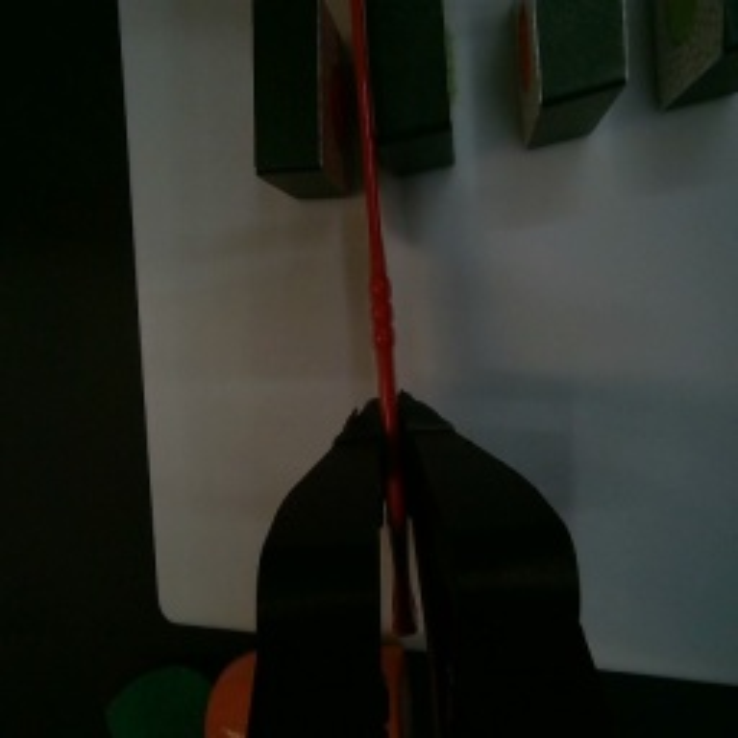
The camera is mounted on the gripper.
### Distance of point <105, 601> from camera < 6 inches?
No.

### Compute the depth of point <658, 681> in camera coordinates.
From the viewpoint of this photo, point <658, 681> is 6.2 inches away.

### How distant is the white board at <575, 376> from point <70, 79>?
The white board at <575, 376> lies at a distance from point <70, 79> of about 8.9 inches.

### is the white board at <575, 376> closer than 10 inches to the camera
Yes.

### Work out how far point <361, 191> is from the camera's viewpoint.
Measured from the camera, point <361, 191> is 6.6 inches away.

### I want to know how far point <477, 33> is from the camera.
The image puts point <477, 33> at a depth of 6.1 inches.

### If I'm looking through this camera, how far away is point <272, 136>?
Point <272, 136> has a depth from the camera of 5.2 inches.

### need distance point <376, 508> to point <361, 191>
Straight-line distance, point <376, 508> to point <361, 191>: 4.3 inches.

